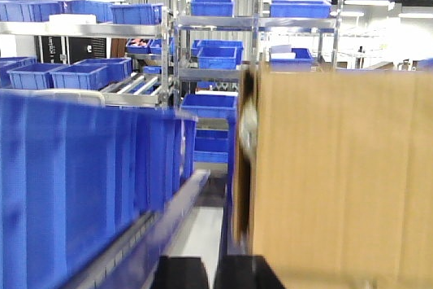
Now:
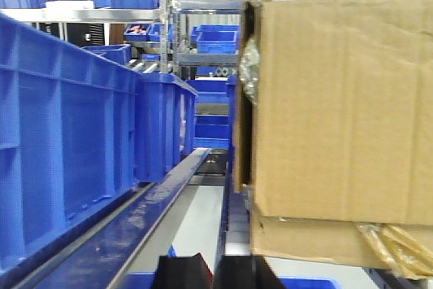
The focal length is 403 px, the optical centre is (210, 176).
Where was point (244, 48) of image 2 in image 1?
[244, 109]
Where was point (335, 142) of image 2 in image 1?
[330, 204]
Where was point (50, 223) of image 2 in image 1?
[51, 268]
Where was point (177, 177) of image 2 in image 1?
[176, 208]
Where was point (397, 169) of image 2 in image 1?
[389, 233]
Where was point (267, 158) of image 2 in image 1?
[264, 217]
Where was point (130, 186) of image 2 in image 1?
[130, 217]
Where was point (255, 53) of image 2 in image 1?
[254, 116]
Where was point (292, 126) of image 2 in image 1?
[288, 188]
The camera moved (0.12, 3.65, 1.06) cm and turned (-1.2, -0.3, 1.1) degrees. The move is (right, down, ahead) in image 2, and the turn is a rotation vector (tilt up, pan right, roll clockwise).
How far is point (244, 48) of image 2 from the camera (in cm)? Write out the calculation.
Match in image 1: (244, 109)
Lens distortion: small
With the camera's turn undone = (244, 109) rotated by (1.2, 0.3, -1.1) degrees = (245, 100)
Parallax in y = 100 - 48 = 52 px
Pixels from centre = 100 - 176 = -76 px
Depth = (focal length * move down - pixels from centre * move ahead) / parallax = (403 * 3.65 - (-76) * 1.06) / 52 = (1470.95 - (-80.56)) / 52 = 1551.51 / 52 = 29.8 cm
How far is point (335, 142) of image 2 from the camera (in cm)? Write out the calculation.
Match in image 1: (330, 204)
Lens distortion: small
With the camera's turn undone = (330, 204) rotated by (1.2, 0.3, -1.1) degrees = (333, 193)
Parallax in y = 193 - 142 = 51 px
Pixels from centre = 193 - 176 = 17 px
Depth = (focal length * move down - pixels from centre * move ahead) / parallax = (403 * 3.65 - 17 * 1.06) / 51 = (1470.95 - 18.02) / 51 = 1452.93 / 51 = 28.5 cm
